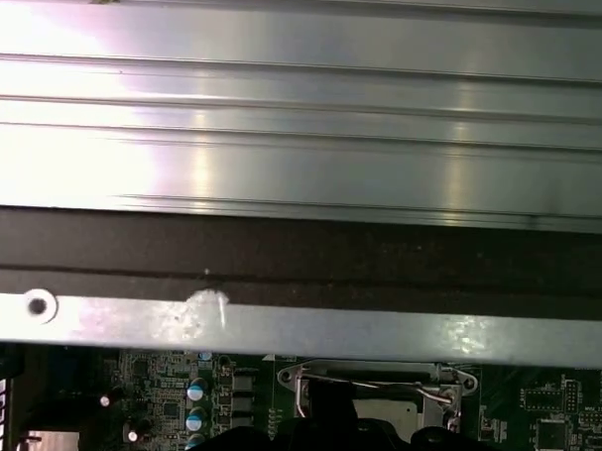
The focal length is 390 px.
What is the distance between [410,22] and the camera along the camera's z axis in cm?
23.0

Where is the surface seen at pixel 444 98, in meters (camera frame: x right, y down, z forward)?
(0.084, -0.074, 0.230)

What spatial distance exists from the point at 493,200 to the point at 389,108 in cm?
8.2

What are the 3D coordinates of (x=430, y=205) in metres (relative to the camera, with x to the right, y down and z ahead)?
(0.077, -0.012, 0.233)

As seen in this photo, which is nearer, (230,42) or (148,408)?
(148,408)

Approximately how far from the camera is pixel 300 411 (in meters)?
0.20

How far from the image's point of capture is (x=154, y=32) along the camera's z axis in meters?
0.23

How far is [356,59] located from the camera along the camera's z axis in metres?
0.23

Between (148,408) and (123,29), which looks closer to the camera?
(148,408)

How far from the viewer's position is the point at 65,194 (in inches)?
9.07

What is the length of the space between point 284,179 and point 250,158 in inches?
0.93

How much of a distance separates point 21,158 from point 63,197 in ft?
0.11

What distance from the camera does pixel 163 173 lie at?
23.2 centimetres

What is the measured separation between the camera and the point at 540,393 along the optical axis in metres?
0.20

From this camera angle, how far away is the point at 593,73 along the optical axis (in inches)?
9.00

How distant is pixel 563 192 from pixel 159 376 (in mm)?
250

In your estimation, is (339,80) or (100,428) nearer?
(100,428)

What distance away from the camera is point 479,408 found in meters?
0.20

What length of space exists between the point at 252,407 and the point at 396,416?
72 millimetres

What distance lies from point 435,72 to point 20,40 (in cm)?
24.1

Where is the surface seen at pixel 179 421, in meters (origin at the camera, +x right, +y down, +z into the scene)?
(-0.063, 0.101, 0.198)
